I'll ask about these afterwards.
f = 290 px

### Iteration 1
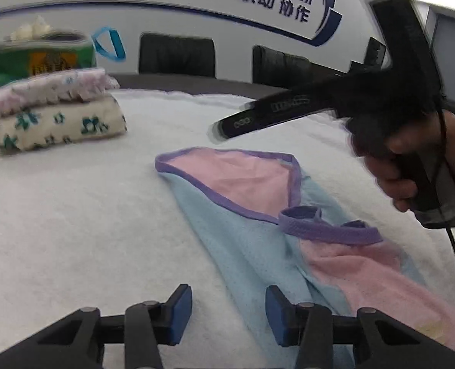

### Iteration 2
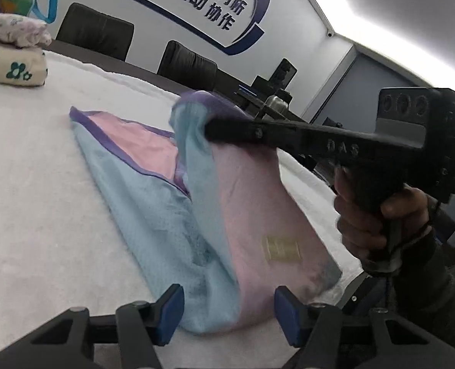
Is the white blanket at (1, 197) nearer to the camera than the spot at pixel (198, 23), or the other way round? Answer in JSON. {"value": "white blanket at (1, 197)"}
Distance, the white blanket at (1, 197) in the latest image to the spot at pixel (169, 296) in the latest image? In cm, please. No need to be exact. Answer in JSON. {"value_cm": 13}
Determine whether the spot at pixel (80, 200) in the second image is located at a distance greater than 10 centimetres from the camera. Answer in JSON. {"value": true}
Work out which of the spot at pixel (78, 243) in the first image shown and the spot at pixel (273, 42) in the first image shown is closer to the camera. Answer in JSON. {"value": "spot at pixel (78, 243) in the first image shown"}
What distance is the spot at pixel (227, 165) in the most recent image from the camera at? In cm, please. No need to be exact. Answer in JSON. {"value_cm": 18}
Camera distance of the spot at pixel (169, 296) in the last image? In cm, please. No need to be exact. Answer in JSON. {"value_cm": 12}
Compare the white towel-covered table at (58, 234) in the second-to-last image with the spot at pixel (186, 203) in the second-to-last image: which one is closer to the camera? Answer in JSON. {"value": "white towel-covered table at (58, 234) in the second-to-last image"}
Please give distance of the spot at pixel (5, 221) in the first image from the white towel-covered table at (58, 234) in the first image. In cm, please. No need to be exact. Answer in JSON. {"value_cm": 6}
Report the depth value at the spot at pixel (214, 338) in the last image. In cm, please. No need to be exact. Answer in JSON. {"value_cm": 15}
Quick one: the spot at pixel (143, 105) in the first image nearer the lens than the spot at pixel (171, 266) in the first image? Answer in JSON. {"value": false}
